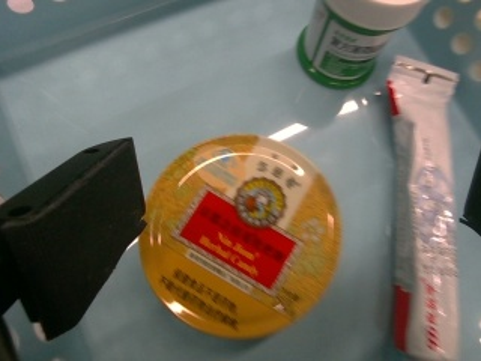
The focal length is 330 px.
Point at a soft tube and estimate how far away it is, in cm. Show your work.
Position in the image: (424, 209)
Endpoints: (395, 208), (453, 208)
Size in the image = 453 - 395 = 58 px
Real size ~ 2.2 cm
Depth = focal length * real size / size in the image = 330 * 2.2 / 58 = 12.5 cm
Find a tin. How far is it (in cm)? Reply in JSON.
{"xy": [241, 233], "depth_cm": 11.2}
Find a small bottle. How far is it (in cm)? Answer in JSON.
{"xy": [352, 38], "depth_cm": 12.3}
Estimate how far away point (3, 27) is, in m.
0.131
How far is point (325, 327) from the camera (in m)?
0.130
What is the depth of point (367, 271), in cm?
13.7
